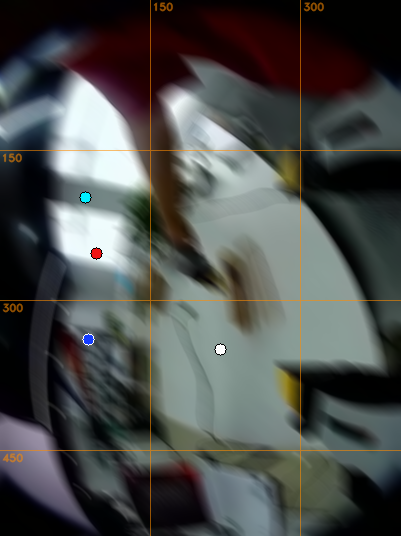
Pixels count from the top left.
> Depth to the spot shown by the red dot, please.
Approximately 391.1 cm.
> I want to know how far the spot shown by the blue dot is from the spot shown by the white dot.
About 577.9 cm, straight-line.
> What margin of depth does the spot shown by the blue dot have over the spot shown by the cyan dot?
The spot shown by the blue dot sits 212.9 cm further back.
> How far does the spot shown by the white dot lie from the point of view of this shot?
53.0 cm.
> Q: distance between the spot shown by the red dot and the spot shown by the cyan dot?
Just about 181.0 cm.
